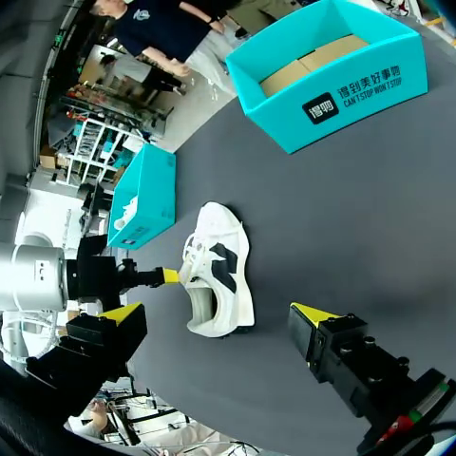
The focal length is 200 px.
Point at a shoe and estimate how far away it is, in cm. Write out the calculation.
Location: (215, 256)
Edge pixels: (179, 272), (245, 267)
Size in pixels = √((245 - 179)² + (272 - 267)²) = 66 px
Physical size ≈ 12.9 cm
Depth = focal length · physical size / size in pixels = 200 · 12.9 / 66 = 39.1 cm
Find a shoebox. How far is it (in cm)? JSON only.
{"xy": [149, 178], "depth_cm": 62.0}
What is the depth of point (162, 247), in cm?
67.7
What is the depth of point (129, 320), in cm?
8.6
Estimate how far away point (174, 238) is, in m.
0.630
